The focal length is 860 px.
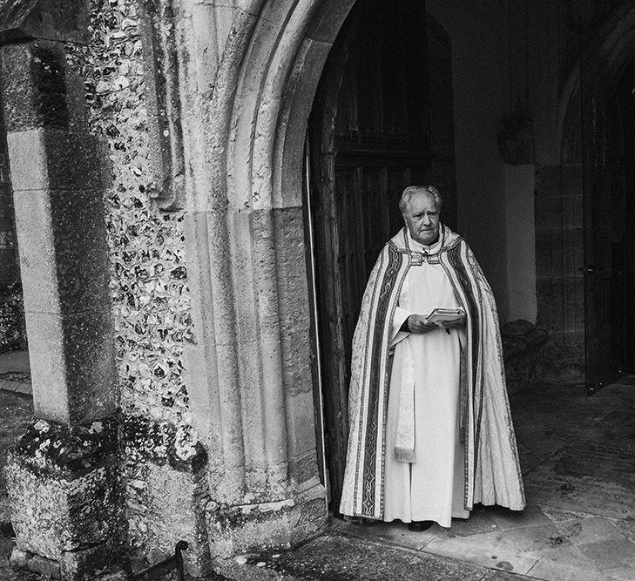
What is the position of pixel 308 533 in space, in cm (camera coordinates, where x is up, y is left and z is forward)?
(-118, 4, 416)

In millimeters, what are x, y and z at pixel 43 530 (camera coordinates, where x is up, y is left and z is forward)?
(-1183, 1350, 4223)

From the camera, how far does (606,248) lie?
6707mm

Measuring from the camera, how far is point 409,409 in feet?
13.6

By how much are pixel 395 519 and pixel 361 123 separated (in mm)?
2029

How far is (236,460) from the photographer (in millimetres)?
4051

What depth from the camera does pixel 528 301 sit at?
23.8 feet

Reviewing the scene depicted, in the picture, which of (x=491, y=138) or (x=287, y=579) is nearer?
(x=287, y=579)

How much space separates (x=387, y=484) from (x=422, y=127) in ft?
6.58

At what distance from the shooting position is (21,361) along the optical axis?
27.2ft

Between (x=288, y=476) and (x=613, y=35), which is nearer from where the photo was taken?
(x=288, y=476)

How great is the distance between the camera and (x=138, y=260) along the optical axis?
13.9 ft

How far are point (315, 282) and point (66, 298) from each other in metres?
1.21

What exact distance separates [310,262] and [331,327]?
0.35m

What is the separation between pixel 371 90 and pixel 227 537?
2.36 m

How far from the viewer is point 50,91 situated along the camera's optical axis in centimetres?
405

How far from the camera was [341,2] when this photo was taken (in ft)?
12.4

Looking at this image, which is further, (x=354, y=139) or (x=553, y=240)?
(x=553, y=240)

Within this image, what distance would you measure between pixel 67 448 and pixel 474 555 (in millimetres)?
1994

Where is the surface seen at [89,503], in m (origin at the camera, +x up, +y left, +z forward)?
(-1.04, 1.12, 4.21)

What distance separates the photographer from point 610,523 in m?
4.19
